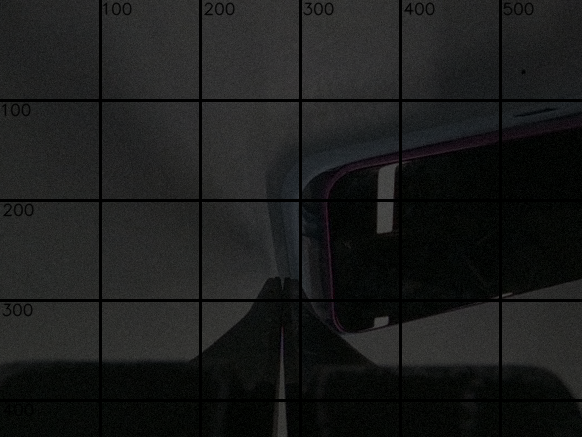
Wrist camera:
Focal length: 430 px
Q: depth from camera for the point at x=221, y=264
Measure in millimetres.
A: 149 millimetres
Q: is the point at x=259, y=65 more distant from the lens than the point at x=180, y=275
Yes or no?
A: no
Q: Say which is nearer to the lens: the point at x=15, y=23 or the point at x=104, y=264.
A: the point at x=15, y=23
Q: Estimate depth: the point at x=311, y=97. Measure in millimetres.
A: 134 millimetres
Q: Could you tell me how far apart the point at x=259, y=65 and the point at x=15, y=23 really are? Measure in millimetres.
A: 62 millimetres
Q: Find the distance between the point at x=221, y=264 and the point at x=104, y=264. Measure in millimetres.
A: 38 millimetres
